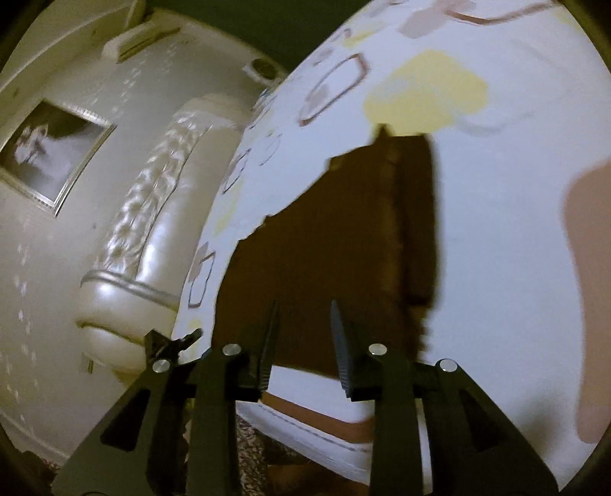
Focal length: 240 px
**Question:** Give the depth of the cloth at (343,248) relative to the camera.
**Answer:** 0.239 meters.

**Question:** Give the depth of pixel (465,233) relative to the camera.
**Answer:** 0.148 meters.

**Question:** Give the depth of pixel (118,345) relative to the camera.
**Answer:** 0.802 meters.

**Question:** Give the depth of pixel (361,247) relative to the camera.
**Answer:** 0.217 meters.

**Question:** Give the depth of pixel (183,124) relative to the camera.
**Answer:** 1.391 meters.

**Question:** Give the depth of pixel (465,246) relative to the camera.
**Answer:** 0.145 meters.

